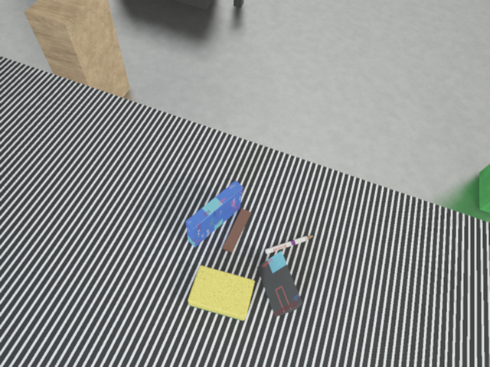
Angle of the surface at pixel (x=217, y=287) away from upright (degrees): 90 deg
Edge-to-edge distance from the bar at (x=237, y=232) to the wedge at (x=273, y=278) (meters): 0.052 m
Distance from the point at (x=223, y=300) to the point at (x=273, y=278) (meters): 0.094 m
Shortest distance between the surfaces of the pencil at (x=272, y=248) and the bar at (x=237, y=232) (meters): 0.054 m
